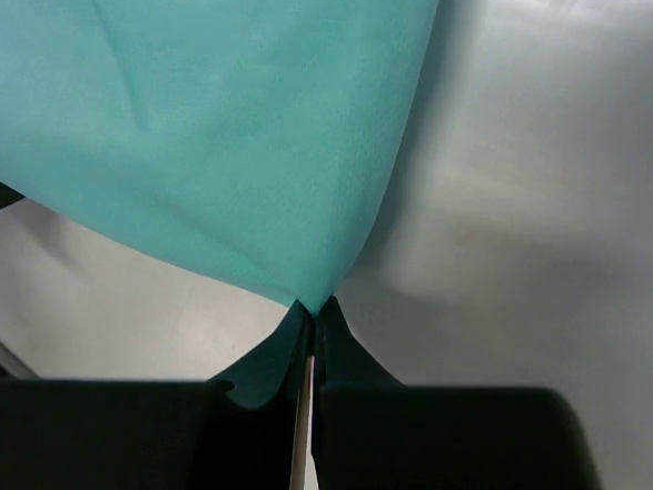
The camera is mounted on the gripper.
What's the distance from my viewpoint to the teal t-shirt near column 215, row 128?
6.2 inches

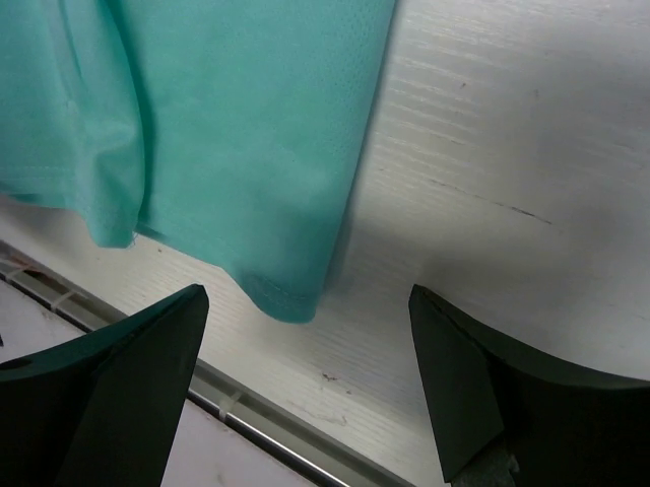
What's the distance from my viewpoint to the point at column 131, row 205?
7.0 inches

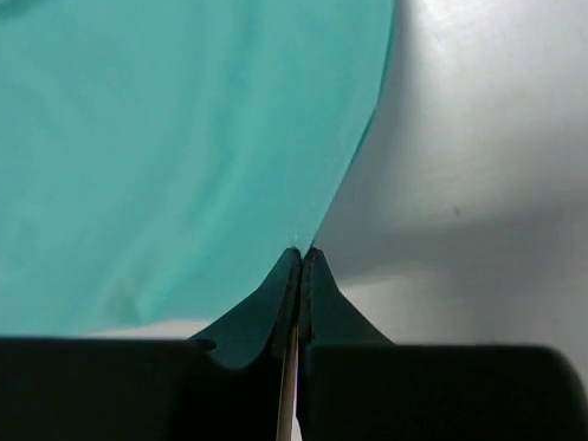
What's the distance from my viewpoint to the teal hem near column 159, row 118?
8.9 inches

